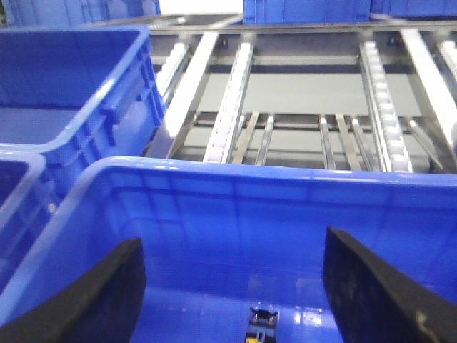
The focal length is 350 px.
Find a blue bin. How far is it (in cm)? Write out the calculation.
Location: (359, 12)
Edges: (244, 11), (369, 11)
Apparent span = 369 - 244 = 125 px
True span ~ 42.2 cm
Depth = focal length * true span / apparent span = 350 * 42.2 / 125 = 118.2 cm
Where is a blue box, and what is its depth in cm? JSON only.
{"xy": [56, 13], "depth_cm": 137.9}
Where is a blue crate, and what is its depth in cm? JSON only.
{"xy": [232, 234], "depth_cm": 39.0}
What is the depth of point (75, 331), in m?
0.069
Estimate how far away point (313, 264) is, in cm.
40.2
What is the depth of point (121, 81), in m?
0.499
